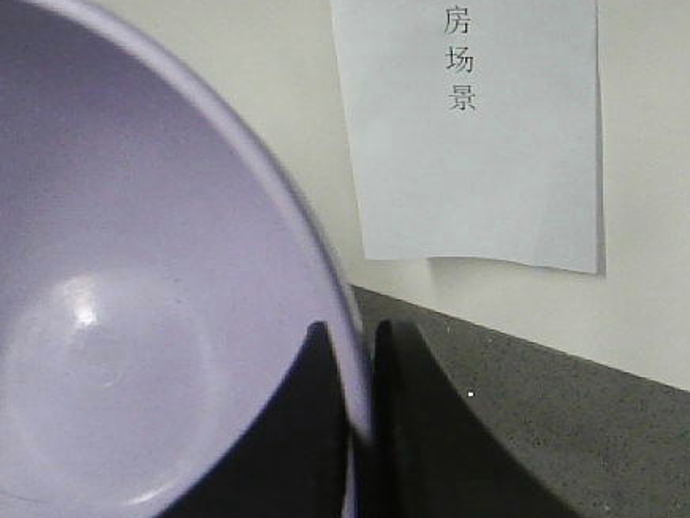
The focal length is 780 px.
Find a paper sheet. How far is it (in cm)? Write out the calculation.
Position in the image: (464, 26)
Endpoints: (344, 100), (597, 94)
Span in pixels = √((597 − 344)² + (100 − 94)²) = 253 px
True span ≈ 20.9 cm
Depth = focal length × true span ÷ span in pixels = 780 × 20.9 ÷ 253 = 64.4 cm
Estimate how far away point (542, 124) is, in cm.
64.0
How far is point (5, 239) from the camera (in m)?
0.176
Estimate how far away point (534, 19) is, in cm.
60.0
